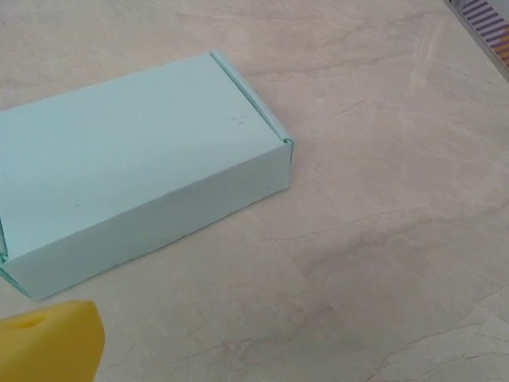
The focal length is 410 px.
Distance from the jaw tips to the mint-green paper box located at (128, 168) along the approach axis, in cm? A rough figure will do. 12
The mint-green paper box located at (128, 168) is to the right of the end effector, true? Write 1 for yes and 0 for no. 0
